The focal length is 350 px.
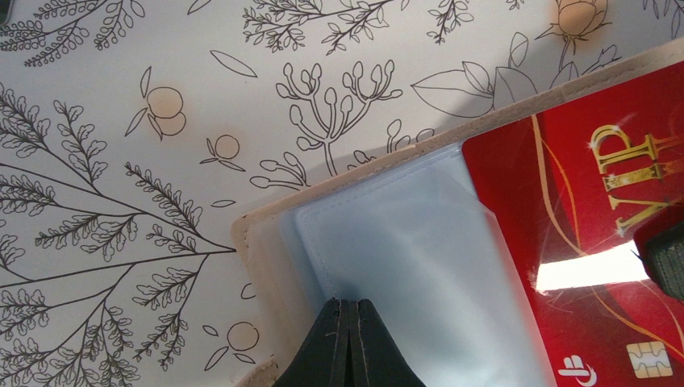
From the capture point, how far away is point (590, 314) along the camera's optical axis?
0.320 ft

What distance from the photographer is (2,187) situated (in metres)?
0.09

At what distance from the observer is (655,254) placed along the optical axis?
0.09 meters

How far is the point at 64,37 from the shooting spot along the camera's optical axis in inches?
3.60

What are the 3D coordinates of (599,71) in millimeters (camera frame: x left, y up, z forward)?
(-81, 38, 109)

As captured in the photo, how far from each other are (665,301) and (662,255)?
16 mm

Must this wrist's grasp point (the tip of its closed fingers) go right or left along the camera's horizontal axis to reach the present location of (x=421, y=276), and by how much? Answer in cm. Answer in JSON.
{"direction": "right", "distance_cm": 2.2}

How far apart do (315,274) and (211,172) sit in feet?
0.14

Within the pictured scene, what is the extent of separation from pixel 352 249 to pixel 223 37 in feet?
0.23

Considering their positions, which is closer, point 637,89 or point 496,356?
point 637,89

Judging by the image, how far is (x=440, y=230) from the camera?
10.3cm

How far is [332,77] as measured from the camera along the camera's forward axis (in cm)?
10.0

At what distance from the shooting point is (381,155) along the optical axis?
103 mm

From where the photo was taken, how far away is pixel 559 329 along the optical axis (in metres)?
0.10

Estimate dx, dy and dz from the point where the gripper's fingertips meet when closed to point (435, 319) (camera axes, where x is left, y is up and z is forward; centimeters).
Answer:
(-2.6, -0.4, 1.1)

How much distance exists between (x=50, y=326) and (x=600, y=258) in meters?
0.15

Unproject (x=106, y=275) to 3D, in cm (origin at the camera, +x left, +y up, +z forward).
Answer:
(6.6, -2.3, 9.6)

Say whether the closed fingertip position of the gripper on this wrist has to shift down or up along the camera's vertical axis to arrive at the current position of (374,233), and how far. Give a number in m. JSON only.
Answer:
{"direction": "up", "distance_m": 0.022}

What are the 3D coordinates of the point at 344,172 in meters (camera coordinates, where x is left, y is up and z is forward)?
(0.000, 0.006, 0.102)

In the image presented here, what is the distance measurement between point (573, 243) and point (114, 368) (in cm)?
13.3

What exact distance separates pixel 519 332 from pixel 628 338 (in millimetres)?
27

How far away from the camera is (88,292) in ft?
0.31

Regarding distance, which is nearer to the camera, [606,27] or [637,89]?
[637,89]

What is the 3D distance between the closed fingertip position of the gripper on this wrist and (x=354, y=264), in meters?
0.02
